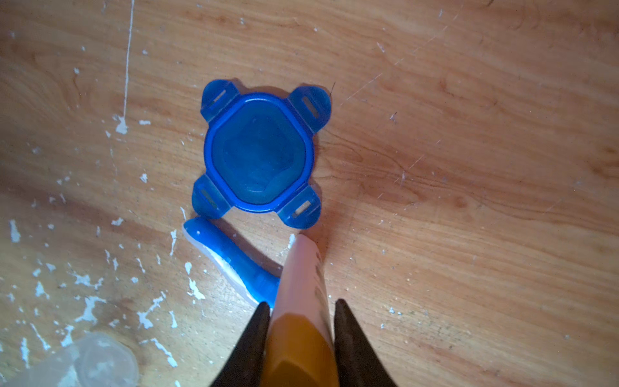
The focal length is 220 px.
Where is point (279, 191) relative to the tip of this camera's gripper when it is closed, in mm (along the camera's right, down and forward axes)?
(-19, -49, 75)

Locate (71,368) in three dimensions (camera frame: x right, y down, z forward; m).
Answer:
(-0.216, 0.156, 0.202)

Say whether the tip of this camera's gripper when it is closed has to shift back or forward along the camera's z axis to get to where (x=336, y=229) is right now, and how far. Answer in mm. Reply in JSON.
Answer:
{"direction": "forward", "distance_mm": 79}

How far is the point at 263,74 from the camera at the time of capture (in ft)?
0.56

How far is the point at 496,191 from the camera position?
163mm

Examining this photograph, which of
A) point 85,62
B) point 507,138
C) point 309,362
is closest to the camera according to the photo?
point 309,362

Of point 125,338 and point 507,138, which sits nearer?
point 507,138

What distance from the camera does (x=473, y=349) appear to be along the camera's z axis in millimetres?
171

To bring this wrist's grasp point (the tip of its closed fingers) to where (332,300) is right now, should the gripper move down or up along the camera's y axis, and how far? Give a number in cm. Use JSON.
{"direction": "down", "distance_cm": 3.5}

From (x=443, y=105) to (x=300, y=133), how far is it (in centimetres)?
10.8

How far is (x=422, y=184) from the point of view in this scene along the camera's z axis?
0.546 feet

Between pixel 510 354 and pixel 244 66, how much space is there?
11.64 inches

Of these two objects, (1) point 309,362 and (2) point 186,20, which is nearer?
(1) point 309,362

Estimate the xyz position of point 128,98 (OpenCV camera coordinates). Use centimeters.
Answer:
(-14.6, -7.0, 18.1)

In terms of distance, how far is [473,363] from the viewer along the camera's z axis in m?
0.17

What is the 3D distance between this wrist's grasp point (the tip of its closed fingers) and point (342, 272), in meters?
0.09

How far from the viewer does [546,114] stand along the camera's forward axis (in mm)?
157

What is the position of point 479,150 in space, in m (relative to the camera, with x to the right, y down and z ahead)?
(0.132, -0.026, 0.162)

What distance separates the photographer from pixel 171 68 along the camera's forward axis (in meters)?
0.18

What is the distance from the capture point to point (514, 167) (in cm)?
16.1

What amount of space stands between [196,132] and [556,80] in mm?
272

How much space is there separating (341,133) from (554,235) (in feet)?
0.57

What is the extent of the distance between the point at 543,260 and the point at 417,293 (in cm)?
9.4

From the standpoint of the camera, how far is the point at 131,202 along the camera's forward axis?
18.7cm

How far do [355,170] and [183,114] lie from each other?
0.478ft

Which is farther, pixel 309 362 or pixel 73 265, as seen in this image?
pixel 73 265

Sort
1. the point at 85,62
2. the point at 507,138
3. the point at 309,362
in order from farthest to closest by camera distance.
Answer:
the point at 85,62 → the point at 507,138 → the point at 309,362
